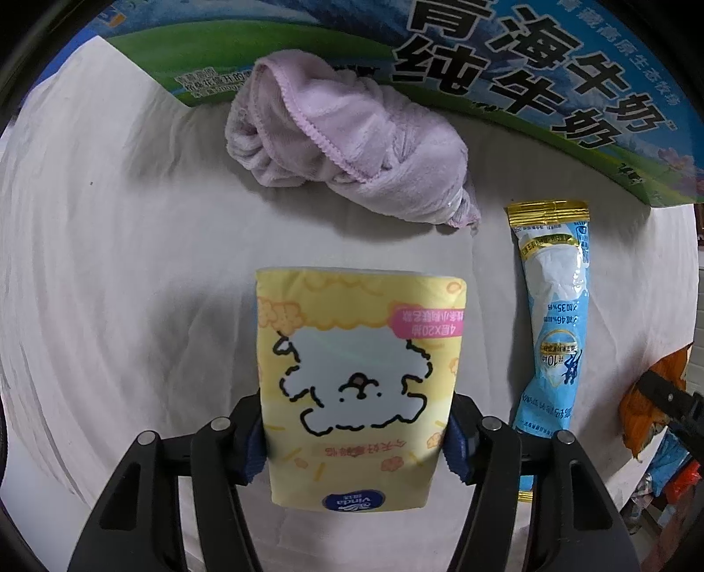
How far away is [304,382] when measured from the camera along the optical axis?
0.073m

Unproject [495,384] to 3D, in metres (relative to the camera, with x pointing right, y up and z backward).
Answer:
(0.094, -0.058, -0.156)

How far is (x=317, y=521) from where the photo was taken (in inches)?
6.11

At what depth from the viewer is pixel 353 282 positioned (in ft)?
0.237

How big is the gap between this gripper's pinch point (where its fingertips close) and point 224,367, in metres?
0.082

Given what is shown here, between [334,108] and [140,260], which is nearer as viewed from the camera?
[334,108]

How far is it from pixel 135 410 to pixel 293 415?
0.186 metres

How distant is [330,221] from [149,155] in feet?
0.502

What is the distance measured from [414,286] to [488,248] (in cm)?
10.2

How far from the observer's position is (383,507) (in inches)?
3.11

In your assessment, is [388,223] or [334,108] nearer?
[334,108]

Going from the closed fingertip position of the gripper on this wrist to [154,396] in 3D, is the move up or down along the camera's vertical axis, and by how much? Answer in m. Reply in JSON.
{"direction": "down", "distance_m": 0.039}

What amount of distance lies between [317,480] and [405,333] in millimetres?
59

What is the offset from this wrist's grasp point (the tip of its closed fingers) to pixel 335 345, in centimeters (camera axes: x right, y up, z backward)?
(-0.5, 2.2, 5.8)

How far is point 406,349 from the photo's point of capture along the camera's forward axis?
0.074 meters

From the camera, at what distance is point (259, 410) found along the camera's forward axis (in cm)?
8.0

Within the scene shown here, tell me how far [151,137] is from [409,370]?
0.230 metres

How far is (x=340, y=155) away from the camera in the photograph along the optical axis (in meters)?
0.088

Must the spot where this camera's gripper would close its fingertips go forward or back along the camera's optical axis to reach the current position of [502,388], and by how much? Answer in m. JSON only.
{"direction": "forward", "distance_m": 0.026}

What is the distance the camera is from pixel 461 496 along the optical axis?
153 mm

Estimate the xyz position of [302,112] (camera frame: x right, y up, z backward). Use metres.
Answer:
(-0.019, 0.067, -0.079)

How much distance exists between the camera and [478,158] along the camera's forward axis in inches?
5.62

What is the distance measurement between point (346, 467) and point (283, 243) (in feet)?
0.378

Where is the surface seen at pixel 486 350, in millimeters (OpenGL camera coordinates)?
(83, -33, -153)
